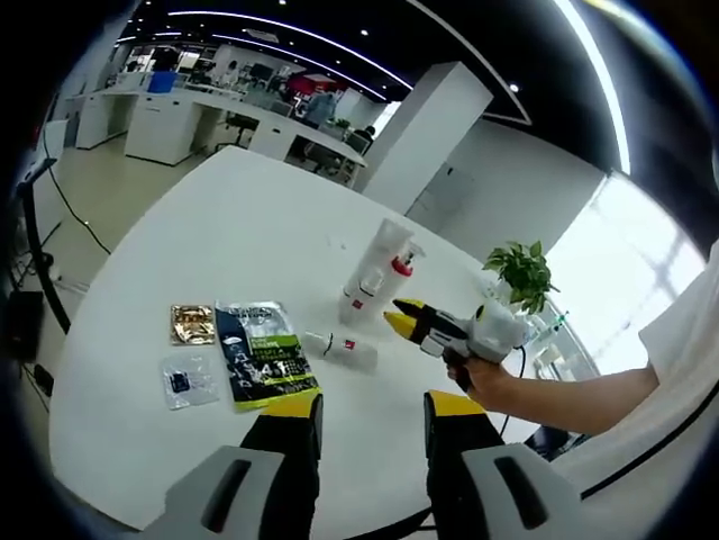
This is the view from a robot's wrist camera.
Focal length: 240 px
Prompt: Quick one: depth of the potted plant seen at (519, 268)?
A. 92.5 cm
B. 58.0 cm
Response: A. 92.5 cm

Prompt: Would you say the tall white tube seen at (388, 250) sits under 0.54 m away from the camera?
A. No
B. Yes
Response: B. Yes

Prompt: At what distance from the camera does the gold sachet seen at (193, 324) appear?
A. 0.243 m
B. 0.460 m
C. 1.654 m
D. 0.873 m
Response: A. 0.243 m

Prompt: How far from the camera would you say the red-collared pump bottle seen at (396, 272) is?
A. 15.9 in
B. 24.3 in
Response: A. 15.9 in

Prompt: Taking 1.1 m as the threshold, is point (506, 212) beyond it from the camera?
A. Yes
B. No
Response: A. Yes

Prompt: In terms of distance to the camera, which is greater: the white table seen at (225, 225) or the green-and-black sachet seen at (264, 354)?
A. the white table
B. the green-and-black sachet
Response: A. the white table

